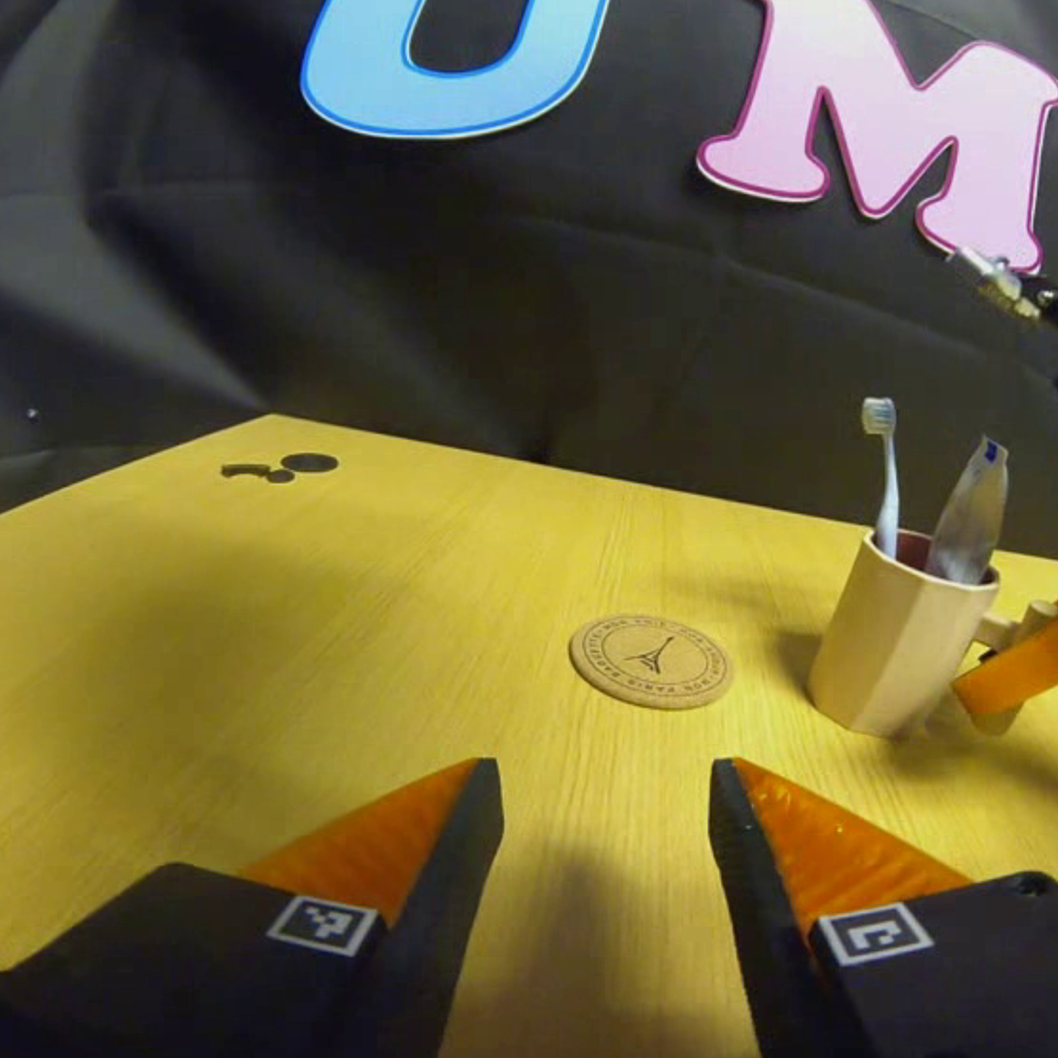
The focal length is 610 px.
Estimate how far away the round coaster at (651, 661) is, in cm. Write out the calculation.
Physical size ~ 9.0 cm
Edge pixels: (569, 641), (732, 682)
Size in pixels = sqrt((732 - 569)**2 + (682 - 641)**2) = 168 px
Depth = focal length * physical size / size in pixels = 610 * 9.0 / 168 = 32.7 cm
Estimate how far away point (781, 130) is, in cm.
42.0
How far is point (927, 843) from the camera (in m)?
0.195
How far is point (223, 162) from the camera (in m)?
0.415
